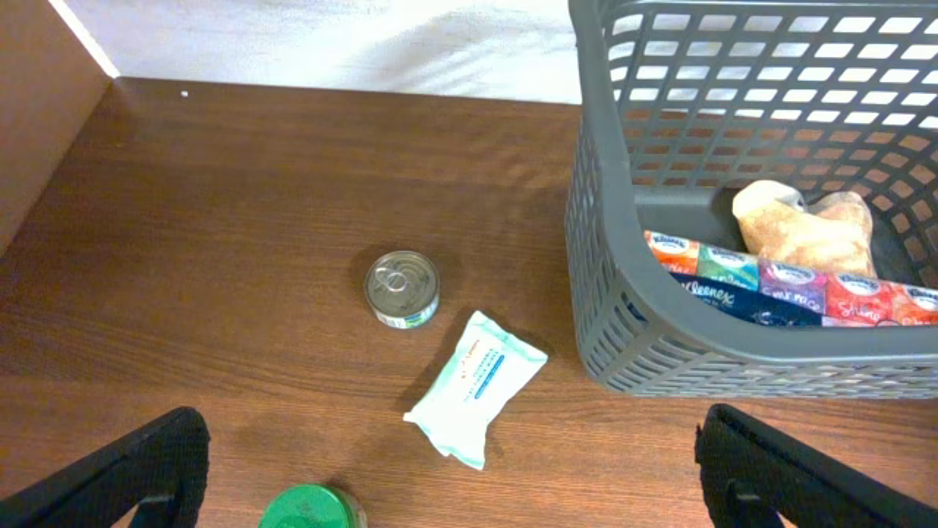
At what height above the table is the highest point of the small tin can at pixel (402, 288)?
About 1.4 inches.
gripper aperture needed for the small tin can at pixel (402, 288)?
About 2.9 inches.
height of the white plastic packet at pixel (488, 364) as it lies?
About 1.1 inches.
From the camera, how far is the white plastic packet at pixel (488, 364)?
About 17.7 inches.
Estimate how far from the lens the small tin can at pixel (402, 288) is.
About 19.0 inches.
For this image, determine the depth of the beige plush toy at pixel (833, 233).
About 19.2 inches.
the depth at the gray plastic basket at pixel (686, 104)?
About 17.2 inches.
